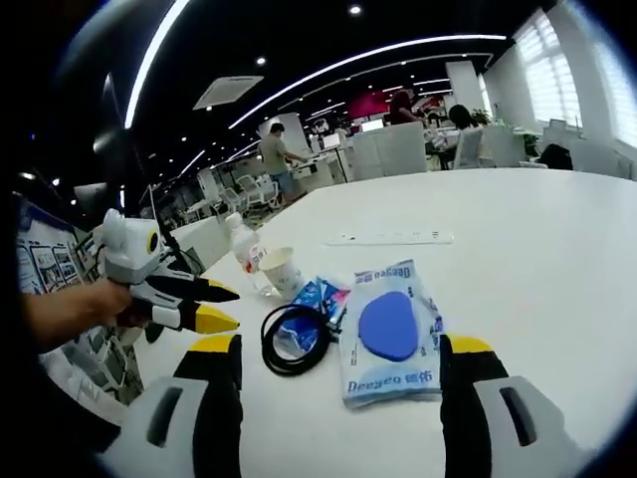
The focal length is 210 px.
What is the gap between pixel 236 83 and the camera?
8.391ft

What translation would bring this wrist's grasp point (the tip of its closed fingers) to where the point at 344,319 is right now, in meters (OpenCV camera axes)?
(0.004, 0.060, 0.176)

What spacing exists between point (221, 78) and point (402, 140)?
123.72 inches

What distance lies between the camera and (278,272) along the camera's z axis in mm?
352

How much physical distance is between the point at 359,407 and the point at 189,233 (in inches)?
83.12

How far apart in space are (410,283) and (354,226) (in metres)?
0.32

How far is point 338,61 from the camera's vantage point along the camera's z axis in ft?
10.49

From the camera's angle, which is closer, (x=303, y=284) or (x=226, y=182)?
(x=303, y=284)

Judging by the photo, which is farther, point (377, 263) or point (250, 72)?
point (250, 72)

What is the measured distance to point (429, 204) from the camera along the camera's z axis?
596 millimetres

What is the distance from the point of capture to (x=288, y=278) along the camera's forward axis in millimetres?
365

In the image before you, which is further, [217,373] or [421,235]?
[421,235]

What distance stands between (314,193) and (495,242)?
0.94 m

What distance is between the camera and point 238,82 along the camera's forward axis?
256.1 centimetres

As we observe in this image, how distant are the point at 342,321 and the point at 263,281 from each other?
0.673 feet

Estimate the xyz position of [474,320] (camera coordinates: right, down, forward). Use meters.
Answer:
(0.194, 0.108, 0.232)

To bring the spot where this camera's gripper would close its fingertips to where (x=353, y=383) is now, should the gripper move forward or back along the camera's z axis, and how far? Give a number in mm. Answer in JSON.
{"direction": "forward", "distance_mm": 76}

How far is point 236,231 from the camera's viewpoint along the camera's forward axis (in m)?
0.38

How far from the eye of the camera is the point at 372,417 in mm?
170

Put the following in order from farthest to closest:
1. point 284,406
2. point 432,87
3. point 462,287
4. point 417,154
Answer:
point 432,87 → point 417,154 → point 462,287 → point 284,406

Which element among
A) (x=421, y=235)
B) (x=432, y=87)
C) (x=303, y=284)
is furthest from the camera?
(x=432, y=87)

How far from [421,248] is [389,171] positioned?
2.833 feet

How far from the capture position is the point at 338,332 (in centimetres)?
28.7

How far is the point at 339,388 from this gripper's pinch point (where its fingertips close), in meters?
0.15

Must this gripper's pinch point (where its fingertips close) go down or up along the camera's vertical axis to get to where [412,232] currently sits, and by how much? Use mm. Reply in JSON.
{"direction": "up", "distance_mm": 80}

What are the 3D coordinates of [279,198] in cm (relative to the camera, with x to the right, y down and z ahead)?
(-101.1, -80.4, 369.3)

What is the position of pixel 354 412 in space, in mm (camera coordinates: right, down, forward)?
(23, 193, 181)
